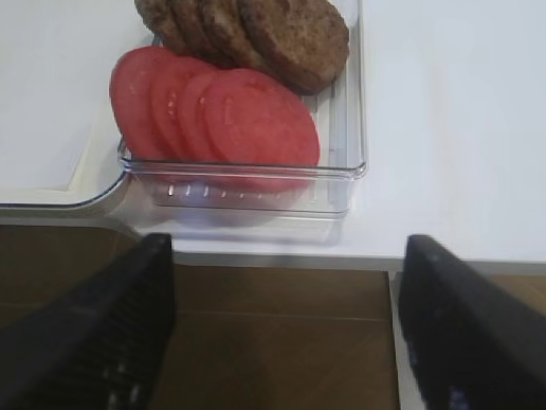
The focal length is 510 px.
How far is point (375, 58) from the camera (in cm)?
38.6
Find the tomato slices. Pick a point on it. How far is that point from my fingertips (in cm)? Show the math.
Where the fingertips would meet: at (287, 272), depth ≈ 12.2 cm
Tomato slices: at (214, 119), depth ≈ 28.7 cm
Ahead = object depth - fingertip depth = 28.7 - 12.2 = 16.5 cm
Right of the fingertips ≈ -4.1 cm
Down from the fingertips ≈ -5.1 cm
Straight-line distance = sqrt(ahead^2 + right^2 + down^2) = sqrt(16.5^2 + (-4.1)^2 + (-5.1)^2) = 17.8 cm
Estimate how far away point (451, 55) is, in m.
0.387
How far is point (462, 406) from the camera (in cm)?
8.5
